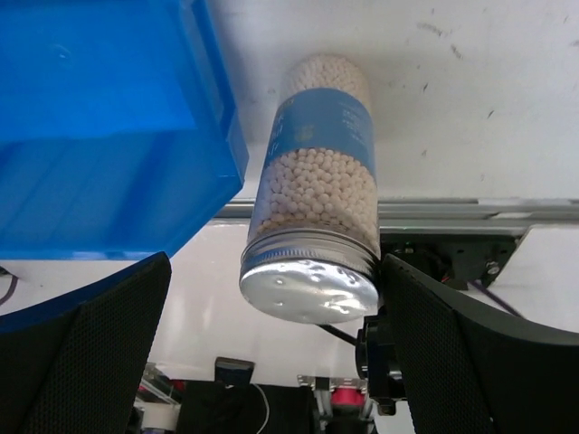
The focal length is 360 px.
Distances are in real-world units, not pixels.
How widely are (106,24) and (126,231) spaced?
124 millimetres

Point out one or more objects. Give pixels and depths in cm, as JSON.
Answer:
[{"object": "silver-capped bottle", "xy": [316, 180], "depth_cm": 14.6}]

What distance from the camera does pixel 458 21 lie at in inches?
7.64

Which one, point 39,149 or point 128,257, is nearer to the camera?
point 128,257

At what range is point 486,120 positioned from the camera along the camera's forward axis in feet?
0.787

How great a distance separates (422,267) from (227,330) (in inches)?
14.17

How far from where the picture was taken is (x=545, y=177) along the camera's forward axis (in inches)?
10.78

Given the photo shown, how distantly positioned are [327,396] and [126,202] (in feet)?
2.252

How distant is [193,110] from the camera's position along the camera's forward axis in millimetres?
192

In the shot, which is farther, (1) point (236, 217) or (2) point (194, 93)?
(1) point (236, 217)

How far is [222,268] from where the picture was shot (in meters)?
0.416

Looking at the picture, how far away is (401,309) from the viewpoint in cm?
12.3

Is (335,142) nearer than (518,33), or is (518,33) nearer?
(335,142)

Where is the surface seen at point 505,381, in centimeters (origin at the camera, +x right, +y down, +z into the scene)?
(3.9, 2.9, 6.4)

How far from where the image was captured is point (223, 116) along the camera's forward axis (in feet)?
0.690

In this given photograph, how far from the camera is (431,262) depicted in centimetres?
33.1

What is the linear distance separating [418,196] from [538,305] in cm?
25.7

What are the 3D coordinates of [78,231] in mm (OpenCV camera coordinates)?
(-133, 6, 222)
